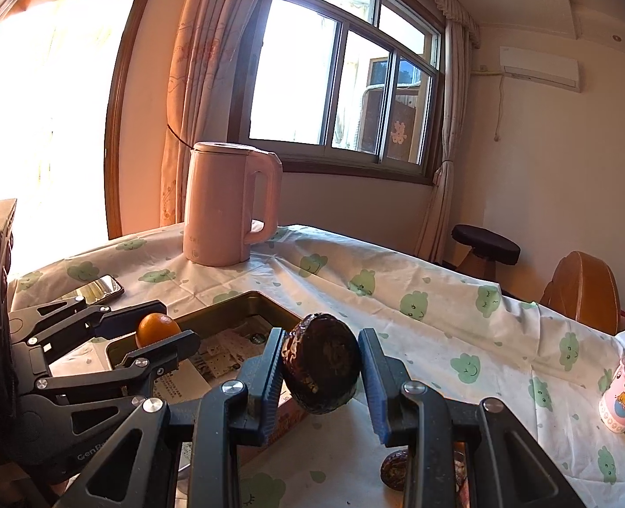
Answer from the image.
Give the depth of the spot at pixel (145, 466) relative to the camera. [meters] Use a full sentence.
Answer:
As far as I can tell, the spot at pixel (145, 466) is 0.04 metres from the camera.
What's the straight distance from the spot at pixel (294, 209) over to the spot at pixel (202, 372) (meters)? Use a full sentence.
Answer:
The distance from the spot at pixel (294, 209) to the spot at pixel (202, 372) is 1.24 metres.
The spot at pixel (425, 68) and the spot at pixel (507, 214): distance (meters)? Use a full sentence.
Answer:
From the spot at pixel (425, 68) to the spot at pixel (507, 214) it is 1.43 metres.
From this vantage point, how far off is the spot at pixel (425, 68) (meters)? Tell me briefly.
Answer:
The depth of the spot at pixel (425, 68) is 1.69 metres.
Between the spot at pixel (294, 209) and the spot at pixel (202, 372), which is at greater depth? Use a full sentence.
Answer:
As for the spot at pixel (294, 209) and the spot at pixel (202, 372), the farther away is the spot at pixel (294, 209).
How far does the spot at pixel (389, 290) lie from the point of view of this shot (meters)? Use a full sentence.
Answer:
The camera sees the spot at pixel (389, 290) at a depth of 0.41 metres.
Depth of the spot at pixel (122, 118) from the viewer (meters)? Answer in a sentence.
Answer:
The distance between the camera and the spot at pixel (122, 118) comes out to 0.75 metres.
